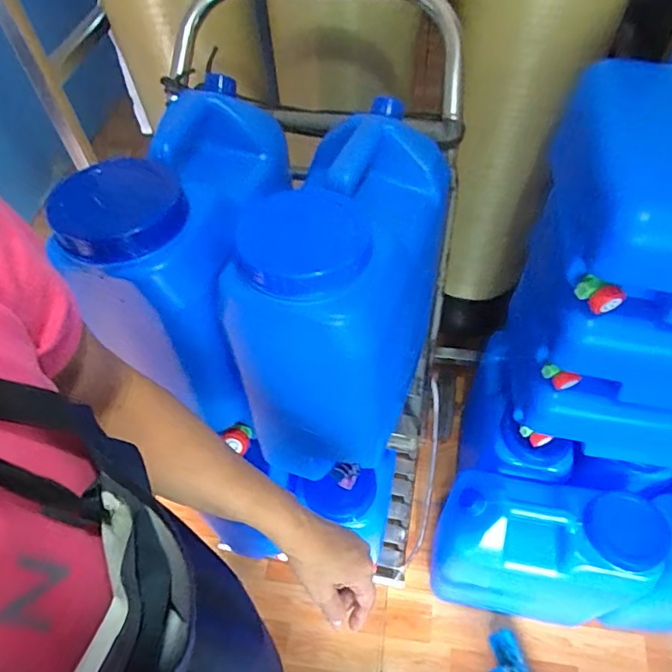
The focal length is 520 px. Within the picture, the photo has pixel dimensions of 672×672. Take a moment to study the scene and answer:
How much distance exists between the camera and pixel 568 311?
688mm

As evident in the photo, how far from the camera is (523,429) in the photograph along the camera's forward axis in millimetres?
898

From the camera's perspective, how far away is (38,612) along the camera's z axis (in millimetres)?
225

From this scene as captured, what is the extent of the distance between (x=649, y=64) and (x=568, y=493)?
2.225 ft

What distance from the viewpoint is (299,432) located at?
610 mm

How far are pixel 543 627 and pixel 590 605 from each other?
0.232 metres

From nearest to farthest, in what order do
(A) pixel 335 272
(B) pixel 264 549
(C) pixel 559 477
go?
(A) pixel 335 272
(C) pixel 559 477
(B) pixel 264 549

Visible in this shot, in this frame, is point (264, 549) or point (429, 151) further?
point (264, 549)

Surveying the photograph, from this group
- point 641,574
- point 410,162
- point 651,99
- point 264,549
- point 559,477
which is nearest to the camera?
point 410,162

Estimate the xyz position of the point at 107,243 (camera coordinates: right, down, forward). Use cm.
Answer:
(-20.1, -8.2, 45.5)

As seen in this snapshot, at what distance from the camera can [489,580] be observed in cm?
94.5

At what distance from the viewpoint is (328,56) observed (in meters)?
0.879

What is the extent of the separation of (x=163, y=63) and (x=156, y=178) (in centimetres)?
55.4

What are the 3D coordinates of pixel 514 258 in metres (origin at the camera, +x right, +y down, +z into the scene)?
(0.380, -0.165, 1.099)

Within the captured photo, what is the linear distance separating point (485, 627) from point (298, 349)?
0.992m

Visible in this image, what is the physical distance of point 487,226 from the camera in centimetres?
103.5

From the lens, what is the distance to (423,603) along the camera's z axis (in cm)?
118.6

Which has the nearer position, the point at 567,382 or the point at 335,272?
the point at 335,272

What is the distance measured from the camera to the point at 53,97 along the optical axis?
36.63 inches

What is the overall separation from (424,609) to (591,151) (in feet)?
3.300

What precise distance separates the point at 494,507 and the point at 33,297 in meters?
0.802

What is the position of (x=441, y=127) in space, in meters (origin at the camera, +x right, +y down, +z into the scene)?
(0.133, -0.264, 0.654)

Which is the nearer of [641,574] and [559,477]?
[641,574]
